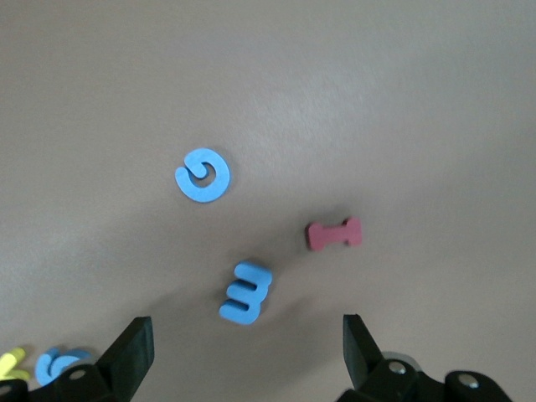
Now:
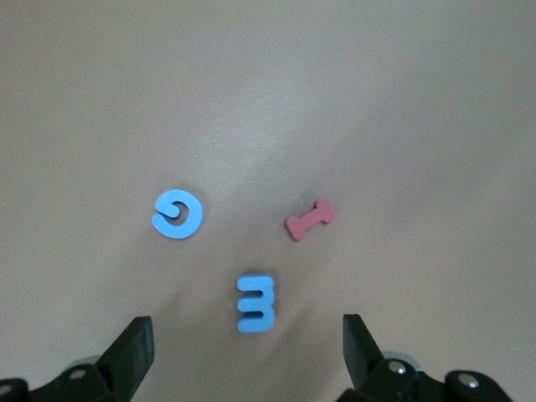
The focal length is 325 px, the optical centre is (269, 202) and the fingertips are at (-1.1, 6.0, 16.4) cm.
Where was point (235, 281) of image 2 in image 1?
[234, 264]
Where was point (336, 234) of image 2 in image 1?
[356, 258]
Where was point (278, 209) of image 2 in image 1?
[305, 211]
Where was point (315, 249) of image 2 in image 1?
[326, 266]
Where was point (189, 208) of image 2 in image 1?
[217, 175]
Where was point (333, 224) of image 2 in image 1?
[356, 249]
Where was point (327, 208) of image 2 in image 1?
[356, 229]
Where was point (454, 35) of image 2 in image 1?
out of view
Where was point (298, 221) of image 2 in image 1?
[321, 231]
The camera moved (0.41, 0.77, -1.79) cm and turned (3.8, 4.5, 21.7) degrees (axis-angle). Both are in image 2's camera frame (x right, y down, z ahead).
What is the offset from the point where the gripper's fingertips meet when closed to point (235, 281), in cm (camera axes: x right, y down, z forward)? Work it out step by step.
In image 1: (234, 264)
Lens distortion: small
Corrected for the turn = (234, 264) rotated by (-3.8, -4.5, -21.7) degrees = (238, 300)
Parallax in y = 300 - 281 = 19 px
Pixels from centre = 300 - 202 = 98 px
Depth = (focal length · move down - pixels from centre · move ahead) / parallax = (325 · 0.77 - 98 · (-1.79)) / 19 = (250.25 - (-175.42)) / 19 = 425.67 / 19 = 22.4 cm
Right of the camera = (x - centre x) · depth / focal length = (235 - 269) · 22.4 / 325 = -2.3 cm
Down from the camera = (y - centre y) · depth / focal length = (281 - 202) · 22.4 / 325 = 5.4 cm
Offset = (right, down, depth) - fingertips = (-2.3, 5.4, 22.4) - (-1.1, 6.0, 16.4) = (-1.2, -0.6, 6.0) cm
Between the fingers? no
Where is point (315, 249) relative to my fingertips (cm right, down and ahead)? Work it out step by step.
In image 1: (326, 266)
Lens distortion: small
Corrected for the turn = (326, 266) rotated by (-3.8, -4.5, -21.7) degrees = (325, 266)
Parallax in y = 266 - 249 = 17 px
Pixels from centre = 266 - 202 = 64 px
Depth = (focal length · move down - pixels from centre · move ahead) / parallax = (325 · 0.77 - 64 · (-1.79)) / 17 = (250.25 - (-114.56)) / 17 = 364.81 / 17 = 21.5 cm
Right of the camera = (x - centre x) · depth / focal length = (315 - 269) · 21.5 / 325 = 3.0 cm
Down from the camera = (y - centre y) · depth / focal length = (249 - 202) · 21.5 / 325 = 3.1 cm
Offset = (right, down, depth) - fingertips = (3.0, 3.1, 21.5) - (-1.1, 6.0, 16.4) = (4.1, -2.9, 5.1) cm
Between the fingers? no
